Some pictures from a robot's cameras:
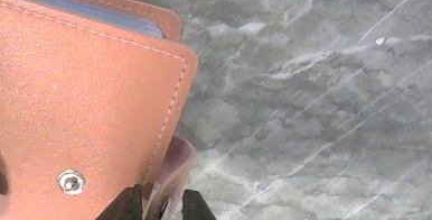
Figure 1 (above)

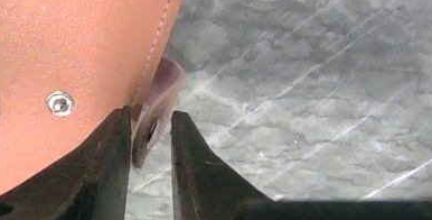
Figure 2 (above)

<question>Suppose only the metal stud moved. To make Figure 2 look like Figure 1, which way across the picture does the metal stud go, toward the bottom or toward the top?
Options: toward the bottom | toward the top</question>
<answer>toward the bottom</answer>
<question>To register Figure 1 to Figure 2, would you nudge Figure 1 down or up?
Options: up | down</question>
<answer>up</answer>
